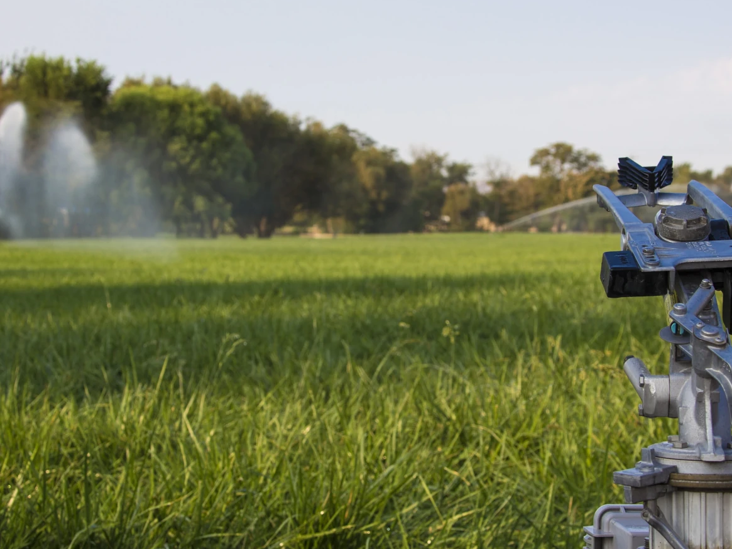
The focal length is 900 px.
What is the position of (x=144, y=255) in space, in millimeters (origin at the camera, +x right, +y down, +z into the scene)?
(-4665, -398, 19364)

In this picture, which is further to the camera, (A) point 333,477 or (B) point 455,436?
(B) point 455,436

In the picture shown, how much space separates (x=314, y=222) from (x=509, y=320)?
224ft

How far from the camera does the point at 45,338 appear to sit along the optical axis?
15.9 ft

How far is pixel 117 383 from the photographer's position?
388cm

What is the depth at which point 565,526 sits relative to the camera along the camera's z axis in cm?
199

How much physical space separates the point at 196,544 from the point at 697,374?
135 centimetres

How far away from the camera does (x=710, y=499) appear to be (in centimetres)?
87

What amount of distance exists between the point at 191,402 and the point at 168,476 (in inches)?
29.6

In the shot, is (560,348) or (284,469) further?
(560,348)

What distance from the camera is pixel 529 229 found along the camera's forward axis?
74.5 meters

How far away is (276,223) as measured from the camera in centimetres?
6276

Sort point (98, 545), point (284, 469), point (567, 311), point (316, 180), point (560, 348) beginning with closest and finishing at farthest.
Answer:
point (98, 545), point (284, 469), point (560, 348), point (567, 311), point (316, 180)

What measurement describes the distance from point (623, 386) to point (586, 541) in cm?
221

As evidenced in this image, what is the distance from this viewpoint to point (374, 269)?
1265 cm

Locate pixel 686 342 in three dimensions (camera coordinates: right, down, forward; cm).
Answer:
(32, 7, 90)

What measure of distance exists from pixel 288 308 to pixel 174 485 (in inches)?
174

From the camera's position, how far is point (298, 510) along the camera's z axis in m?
1.99

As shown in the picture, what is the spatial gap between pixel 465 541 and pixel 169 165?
49.0 metres

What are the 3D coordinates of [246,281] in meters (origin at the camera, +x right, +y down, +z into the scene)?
(-1.27, 0.07, 9.70)

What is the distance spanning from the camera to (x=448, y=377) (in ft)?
11.5

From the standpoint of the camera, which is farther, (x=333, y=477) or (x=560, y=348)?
(x=560, y=348)

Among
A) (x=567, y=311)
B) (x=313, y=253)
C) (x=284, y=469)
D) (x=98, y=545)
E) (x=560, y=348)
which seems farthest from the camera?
(x=313, y=253)
